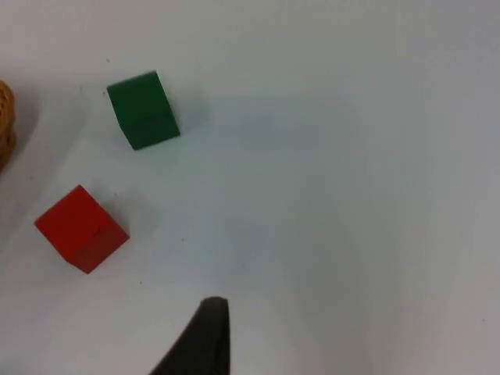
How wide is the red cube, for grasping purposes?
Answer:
Around 6.5 cm
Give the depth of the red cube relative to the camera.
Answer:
Around 39.8 cm
